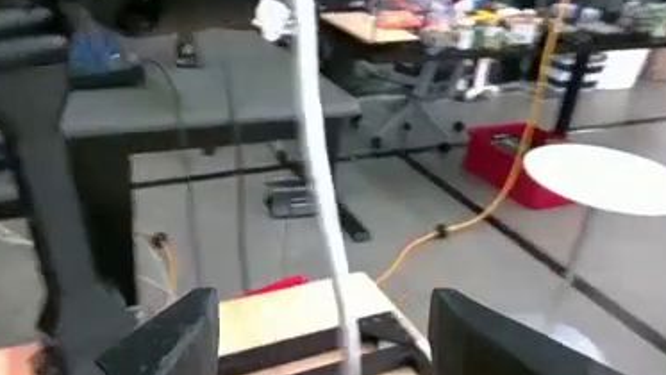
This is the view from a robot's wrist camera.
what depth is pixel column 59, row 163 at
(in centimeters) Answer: 44
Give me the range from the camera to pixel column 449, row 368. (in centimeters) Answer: 10
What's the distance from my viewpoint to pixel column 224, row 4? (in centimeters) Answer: 23
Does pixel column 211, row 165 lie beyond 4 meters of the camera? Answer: no
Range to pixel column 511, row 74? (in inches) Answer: 168
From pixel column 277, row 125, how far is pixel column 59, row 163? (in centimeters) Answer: 43
